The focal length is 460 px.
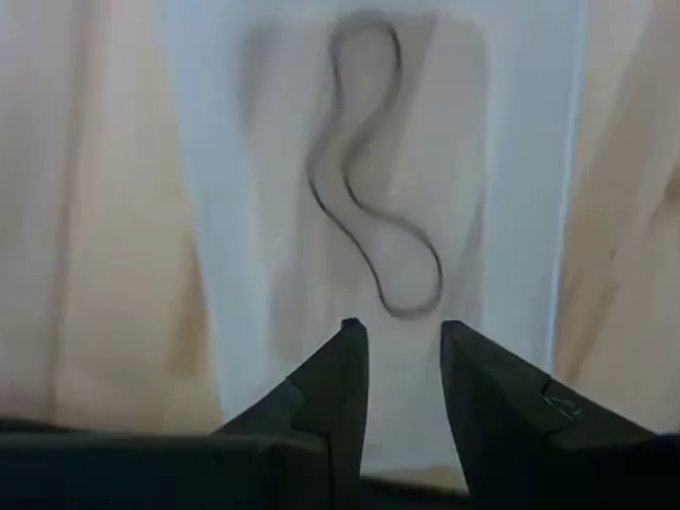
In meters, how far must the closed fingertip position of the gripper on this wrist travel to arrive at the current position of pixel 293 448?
0.072

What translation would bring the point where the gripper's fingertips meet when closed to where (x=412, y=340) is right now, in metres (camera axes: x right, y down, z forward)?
(0.022, 0.025, 0.129)

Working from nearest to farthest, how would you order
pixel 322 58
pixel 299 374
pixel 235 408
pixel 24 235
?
pixel 299 374 < pixel 322 58 < pixel 24 235 < pixel 235 408

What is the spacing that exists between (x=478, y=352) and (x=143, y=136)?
17.7 cm

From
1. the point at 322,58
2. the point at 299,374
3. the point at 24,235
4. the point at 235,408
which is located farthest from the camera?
the point at 235,408

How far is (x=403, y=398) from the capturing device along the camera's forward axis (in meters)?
0.248

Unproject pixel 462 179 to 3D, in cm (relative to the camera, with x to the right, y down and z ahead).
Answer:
(5.8, -3.5, 21.3)

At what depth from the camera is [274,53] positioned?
19.4cm

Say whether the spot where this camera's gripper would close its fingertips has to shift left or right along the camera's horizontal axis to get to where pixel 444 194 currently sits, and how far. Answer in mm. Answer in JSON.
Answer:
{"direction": "right", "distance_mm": 34}

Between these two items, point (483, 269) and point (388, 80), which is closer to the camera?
point (388, 80)

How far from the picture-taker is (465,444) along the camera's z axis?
8.6 cm

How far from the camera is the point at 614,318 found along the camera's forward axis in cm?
23.8

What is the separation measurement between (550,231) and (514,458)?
7.14 inches

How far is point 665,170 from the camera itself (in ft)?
0.700

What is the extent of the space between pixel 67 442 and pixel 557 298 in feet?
0.787

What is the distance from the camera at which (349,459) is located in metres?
0.073

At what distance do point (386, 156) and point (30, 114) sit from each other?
6.02 inches

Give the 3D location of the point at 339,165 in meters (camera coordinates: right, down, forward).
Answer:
(0.000, -0.041, 0.209)

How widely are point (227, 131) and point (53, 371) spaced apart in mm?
154

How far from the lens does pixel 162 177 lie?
0.210m

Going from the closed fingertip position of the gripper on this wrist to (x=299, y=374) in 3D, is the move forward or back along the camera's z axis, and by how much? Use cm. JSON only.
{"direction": "back", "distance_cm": 3.2}

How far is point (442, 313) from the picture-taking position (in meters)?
0.234

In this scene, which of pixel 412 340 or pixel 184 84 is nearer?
pixel 184 84

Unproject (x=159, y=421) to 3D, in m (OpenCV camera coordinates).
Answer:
(-0.097, 0.090, 0.251)

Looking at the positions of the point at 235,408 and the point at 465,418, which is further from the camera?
the point at 235,408

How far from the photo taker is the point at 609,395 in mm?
255

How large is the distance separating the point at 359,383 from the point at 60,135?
0.621ft
